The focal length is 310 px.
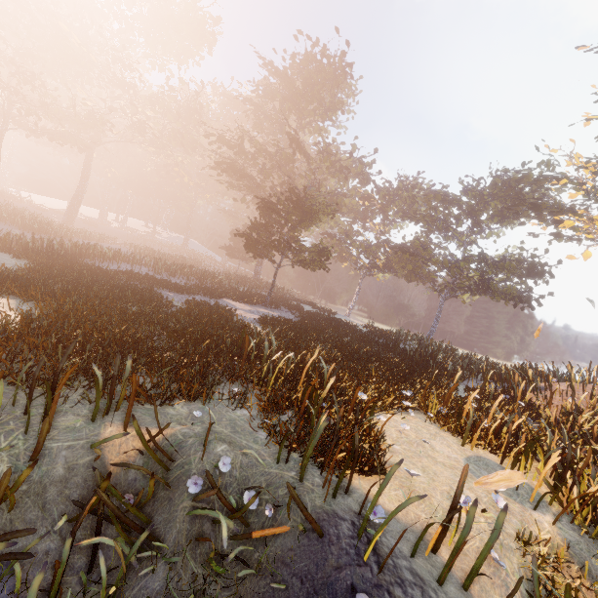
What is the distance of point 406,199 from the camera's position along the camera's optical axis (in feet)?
130

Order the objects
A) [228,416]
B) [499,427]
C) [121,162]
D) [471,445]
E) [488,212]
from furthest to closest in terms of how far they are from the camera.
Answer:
[121,162] → [488,212] → [499,427] → [471,445] → [228,416]

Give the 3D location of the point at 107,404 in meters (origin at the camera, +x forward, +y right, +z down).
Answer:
(4.72, -2.87, 1.58)

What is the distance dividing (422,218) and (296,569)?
33.7 metres

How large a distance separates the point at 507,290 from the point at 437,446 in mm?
26757

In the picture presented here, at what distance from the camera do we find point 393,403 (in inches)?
325

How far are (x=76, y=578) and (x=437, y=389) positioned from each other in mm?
10720

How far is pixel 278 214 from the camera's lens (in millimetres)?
21127

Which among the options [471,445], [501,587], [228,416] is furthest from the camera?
[471,445]

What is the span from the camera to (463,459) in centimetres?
683

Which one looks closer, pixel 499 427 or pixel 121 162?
pixel 499 427

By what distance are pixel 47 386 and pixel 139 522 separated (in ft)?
6.96

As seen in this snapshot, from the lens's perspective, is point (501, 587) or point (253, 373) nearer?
point (501, 587)

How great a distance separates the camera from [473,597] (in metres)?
3.65

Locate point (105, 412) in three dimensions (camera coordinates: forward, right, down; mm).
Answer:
(4700, -2883, 1685)

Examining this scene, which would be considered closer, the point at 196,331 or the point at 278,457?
the point at 278,457

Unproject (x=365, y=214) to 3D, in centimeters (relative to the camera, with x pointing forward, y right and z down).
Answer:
(4421, 946, -1212)

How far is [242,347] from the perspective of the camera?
30.5 ft

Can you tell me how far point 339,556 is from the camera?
3.67 metres

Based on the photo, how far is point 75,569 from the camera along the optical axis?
144 inches

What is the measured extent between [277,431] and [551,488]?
17.8 feet

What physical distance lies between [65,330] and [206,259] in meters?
56.2

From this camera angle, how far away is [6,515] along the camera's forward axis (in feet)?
11.5
